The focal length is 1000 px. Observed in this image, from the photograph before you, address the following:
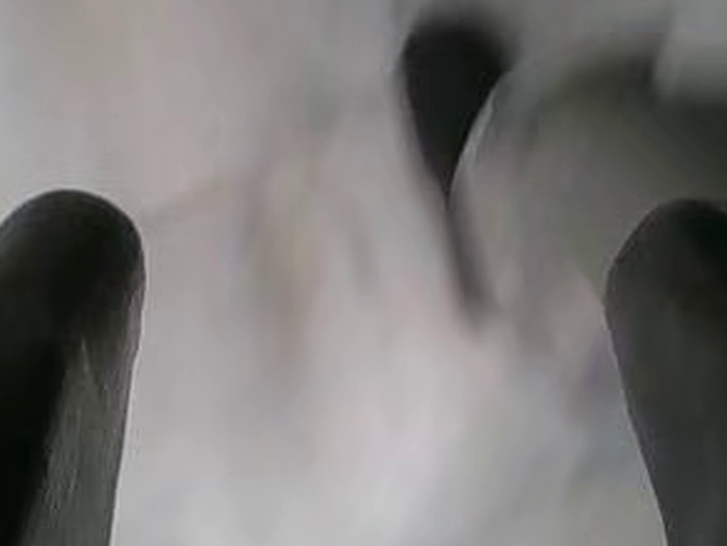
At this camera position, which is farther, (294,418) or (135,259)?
(294,418)

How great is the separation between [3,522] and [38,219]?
0.05 metres

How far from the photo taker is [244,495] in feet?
2.08

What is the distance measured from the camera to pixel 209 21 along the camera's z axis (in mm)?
573

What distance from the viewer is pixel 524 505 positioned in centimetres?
63.2

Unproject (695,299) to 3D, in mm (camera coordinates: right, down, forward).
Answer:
(29, 2, 89)

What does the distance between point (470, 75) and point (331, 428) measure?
232 millimetres

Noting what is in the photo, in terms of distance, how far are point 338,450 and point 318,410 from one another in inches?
1.12

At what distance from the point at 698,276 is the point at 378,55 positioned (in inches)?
19.86

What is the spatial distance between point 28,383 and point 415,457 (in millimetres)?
569

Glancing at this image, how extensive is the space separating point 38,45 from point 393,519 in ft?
1.20

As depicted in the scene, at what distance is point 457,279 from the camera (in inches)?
23.87

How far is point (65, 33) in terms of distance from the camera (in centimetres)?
57.3

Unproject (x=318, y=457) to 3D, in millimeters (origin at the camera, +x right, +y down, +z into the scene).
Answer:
(-29, 117, 629)

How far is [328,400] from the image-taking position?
24.50 inches

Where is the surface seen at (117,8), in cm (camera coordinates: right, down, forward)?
(-14.5, -15.5, 57.1)

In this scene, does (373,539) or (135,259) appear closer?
(135,259)

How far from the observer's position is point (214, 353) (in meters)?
0.62

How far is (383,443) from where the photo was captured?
24.68 inches

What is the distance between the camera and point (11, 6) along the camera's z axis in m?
0.57

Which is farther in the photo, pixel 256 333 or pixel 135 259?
pixel 256 333
